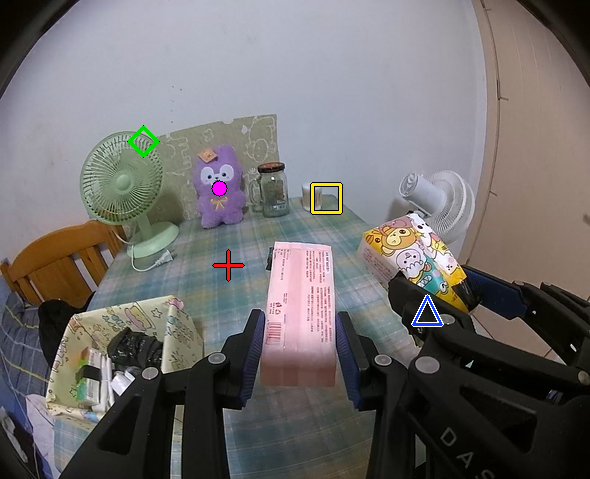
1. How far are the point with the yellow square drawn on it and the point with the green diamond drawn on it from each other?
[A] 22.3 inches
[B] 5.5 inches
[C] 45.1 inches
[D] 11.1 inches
[A] 22.3 inches
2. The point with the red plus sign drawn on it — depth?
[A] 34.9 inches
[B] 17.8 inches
[B] 17.8 inches
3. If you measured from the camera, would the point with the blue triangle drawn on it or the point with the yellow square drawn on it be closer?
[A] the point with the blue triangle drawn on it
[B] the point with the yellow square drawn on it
[A] the point with the blue triangle drawn on it
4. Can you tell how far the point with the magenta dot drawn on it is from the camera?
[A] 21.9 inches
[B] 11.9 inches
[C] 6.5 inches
[A] 21.9 inches
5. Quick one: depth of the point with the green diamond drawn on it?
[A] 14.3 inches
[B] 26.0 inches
[A] 14.3 inches
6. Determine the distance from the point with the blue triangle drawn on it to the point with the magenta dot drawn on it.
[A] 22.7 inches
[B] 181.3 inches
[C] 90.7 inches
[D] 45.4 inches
[A] 22.7 inches
